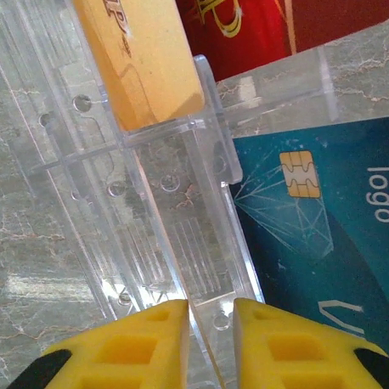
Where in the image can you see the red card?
(292, 17)

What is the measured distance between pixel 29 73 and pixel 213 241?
0.116 metres

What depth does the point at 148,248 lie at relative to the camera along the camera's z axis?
174 mm

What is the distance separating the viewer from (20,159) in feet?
0.526

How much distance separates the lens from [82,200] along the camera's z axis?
0.546 ft

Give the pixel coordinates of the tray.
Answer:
(149, 209)

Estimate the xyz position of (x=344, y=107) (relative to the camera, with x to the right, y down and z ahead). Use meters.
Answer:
(0.073, -0.042, 0.157)

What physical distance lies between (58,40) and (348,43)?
0.132 metres

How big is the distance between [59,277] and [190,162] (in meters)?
0.092

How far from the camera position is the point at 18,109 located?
0.154m

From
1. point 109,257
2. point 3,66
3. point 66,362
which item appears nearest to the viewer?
point 66,362

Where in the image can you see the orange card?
(135, 57)

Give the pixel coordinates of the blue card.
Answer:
(352, 244)

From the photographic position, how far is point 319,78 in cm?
15.3

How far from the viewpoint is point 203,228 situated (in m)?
0.168

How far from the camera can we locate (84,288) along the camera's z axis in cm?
18.0

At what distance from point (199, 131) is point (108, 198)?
0.056 meters

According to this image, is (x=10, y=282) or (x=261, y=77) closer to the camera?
(x=261, y=77)

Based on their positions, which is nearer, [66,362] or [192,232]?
[66,362]

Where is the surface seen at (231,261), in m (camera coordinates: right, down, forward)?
(0.019, 0.035, 0.173)

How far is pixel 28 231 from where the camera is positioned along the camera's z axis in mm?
170
